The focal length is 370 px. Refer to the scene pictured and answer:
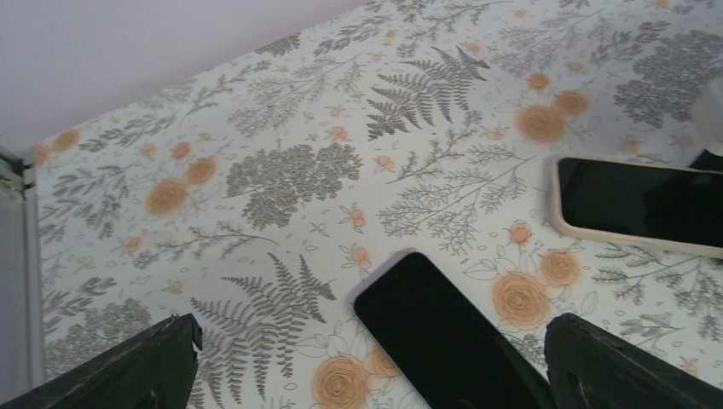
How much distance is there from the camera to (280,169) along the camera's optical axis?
13.97 inches

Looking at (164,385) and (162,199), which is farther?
(162,199)

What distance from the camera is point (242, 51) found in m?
0.449

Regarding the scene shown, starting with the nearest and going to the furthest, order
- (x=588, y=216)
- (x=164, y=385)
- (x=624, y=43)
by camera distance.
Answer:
(x=164, y=385), (x=588, y=216), (x=624, y=43)

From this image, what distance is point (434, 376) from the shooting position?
251mm

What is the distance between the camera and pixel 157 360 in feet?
0.257

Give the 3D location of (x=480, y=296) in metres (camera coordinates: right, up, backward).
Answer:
(0.089, -0.071, -0.280)

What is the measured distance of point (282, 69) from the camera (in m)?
0.422

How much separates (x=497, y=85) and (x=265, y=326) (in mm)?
318

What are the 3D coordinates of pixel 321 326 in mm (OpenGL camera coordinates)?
(-31, -94, -281)

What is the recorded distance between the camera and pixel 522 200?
31.4 centimetres

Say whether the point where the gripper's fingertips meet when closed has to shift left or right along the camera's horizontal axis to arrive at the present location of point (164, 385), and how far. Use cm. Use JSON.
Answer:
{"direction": "left", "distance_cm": 4.6}

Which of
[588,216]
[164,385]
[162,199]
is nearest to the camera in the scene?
[164,385]

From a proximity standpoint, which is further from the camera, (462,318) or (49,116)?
(49,116)

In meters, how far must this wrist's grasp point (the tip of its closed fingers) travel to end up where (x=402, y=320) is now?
0.184

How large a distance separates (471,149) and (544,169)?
0.066 m

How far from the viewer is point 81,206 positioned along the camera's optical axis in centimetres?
35.8

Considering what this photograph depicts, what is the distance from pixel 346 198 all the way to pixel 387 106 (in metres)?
0.113

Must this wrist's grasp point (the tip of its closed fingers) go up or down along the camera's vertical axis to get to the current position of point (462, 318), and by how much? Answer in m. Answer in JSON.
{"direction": "down", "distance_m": 0.049}

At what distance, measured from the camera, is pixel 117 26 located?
1.202 feet

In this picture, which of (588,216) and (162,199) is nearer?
(588,216)

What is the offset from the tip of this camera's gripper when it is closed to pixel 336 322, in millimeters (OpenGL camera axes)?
(-22, -56, -186)

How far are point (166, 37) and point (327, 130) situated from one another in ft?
0.684

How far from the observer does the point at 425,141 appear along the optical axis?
1.160 ft

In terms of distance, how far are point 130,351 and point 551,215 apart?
309 mm

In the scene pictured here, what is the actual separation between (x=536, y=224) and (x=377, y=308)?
0.148 meters

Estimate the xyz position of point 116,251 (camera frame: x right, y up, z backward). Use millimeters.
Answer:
(-223, -44, -330)
